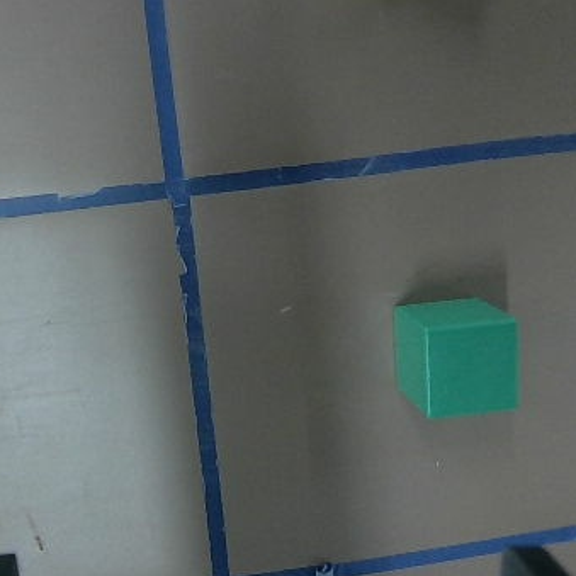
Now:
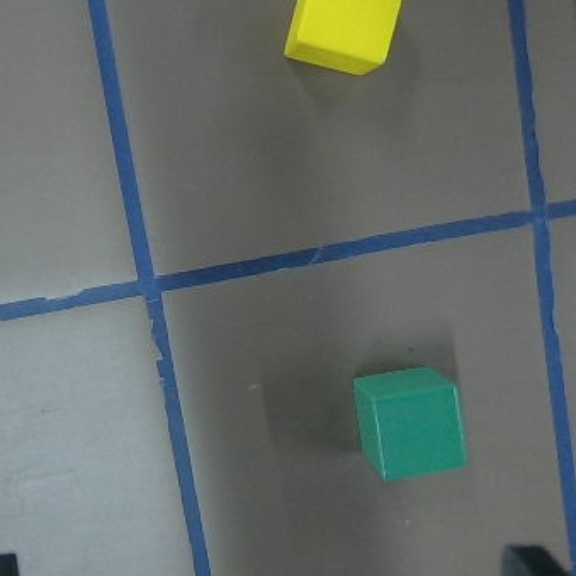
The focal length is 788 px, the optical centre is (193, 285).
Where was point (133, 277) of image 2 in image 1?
[159, 178]
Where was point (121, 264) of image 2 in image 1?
[147, 161]
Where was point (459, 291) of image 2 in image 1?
[519, 216]
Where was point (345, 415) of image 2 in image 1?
[382, 346]
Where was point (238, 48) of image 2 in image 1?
out of view
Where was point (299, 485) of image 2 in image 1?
[326, 419]
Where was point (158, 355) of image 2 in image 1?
[182, 268]
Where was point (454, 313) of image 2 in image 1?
[511, 240]
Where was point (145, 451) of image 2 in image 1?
[159, 373]
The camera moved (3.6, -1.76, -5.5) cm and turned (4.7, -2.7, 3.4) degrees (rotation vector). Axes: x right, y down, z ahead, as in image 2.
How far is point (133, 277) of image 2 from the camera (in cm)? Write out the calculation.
Match in image 1: (159, 178)
Lens distortion: small
Without the rotation = (159, 178) rotated by (-4.7, 2.7, -3.4) degrees = (192, 244)
Shift in x = 192 − 133 = 59 px
Pixels from centre = 192 − 193 = -1 px
Depth = (focal length × move right − pixels from centre × move ahead) / shift = (788 × 3.6 − (-1) × (-5.5)) / 59 = (2836.8 − 5.5) / 59 = 2831.3 / 59 = 48.0 cm
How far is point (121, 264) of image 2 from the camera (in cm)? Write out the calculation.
Match in image 1: (147, 161)
Lens distortion: small
Without the rotation = (147, 161) rotated by (-4.7, 2.7, -3.4) degrees = (179, 228)
Shift in x = 179 − 121 = 58 px
Pixels from centre = 179 − 193 = -14 px
Depth = (focal length × move right − pixels from centre × move ahead) / shift = (788 × 3.6 − (-14) × (-5.5)) / 58 = (2836.8 − 77) / 58 = 2759.8 / 58 = 47.6 cm
